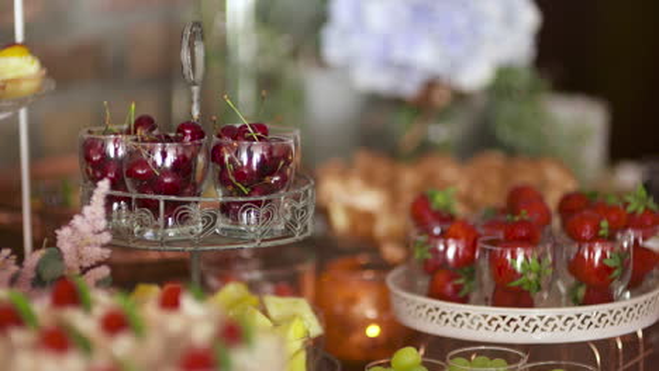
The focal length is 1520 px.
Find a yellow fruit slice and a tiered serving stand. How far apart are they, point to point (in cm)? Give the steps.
Yellow fruit slice: pixel (293, 311), depth: about 121.3 cm
Tiered serving stand: pixel (206, 211), depth: about 112.7 cm
Difference in the image plane: about 10.3 cm
Depth difference = 121.3 - 112.7 = 8.6 cm
Distance = sqrt(difference in the image plane^2 + depth difference^2) = sqrt(10.3^2 + 8.6^2) = 13.4 cm
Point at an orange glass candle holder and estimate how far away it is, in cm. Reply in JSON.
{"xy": [358, 309], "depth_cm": 138.9}
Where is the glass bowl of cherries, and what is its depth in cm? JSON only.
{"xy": [166, 180], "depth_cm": 111.8}
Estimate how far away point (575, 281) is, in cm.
126.4
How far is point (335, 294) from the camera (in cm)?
140.7
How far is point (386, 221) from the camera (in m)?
1.663
